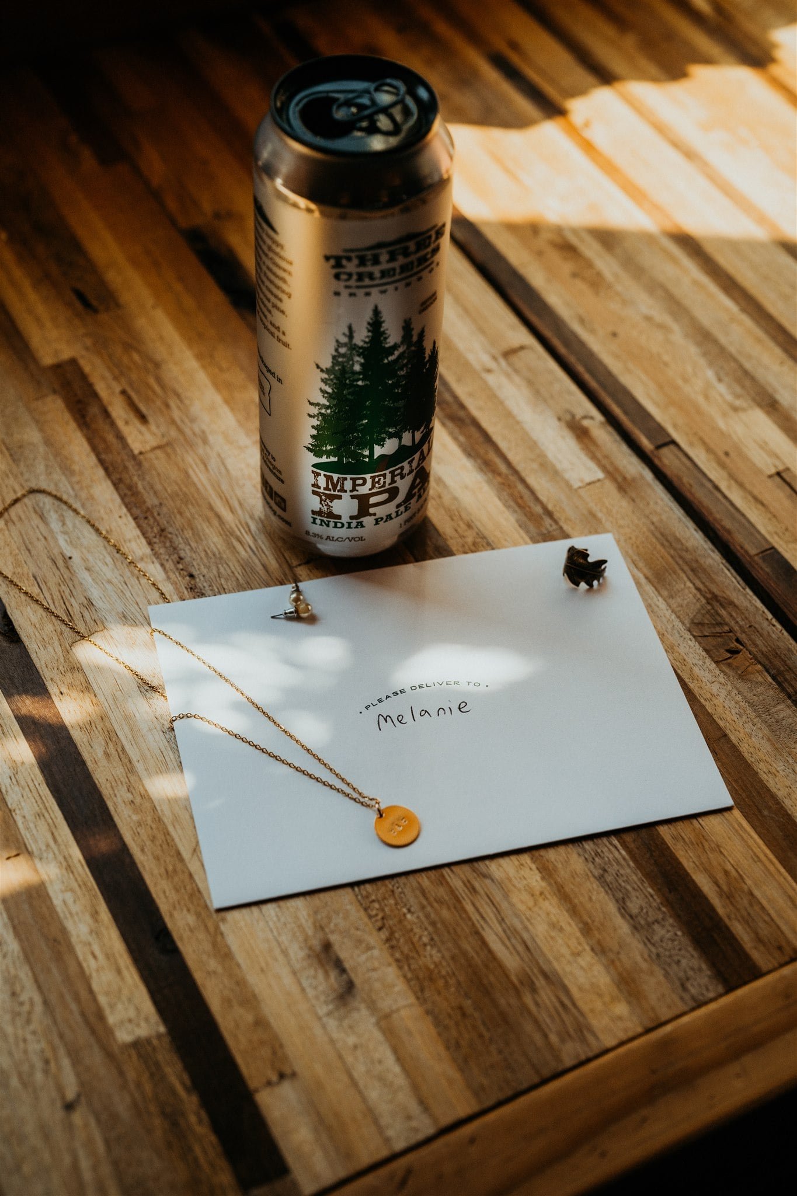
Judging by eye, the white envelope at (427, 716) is 554 mm from the camera.
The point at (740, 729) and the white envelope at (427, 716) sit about 120 mm from each other.
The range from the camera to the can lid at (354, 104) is 475 mm.
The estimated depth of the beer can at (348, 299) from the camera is 493 mm.
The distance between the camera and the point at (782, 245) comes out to 722 mm.
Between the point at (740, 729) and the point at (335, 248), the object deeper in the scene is the point at (740, 729).
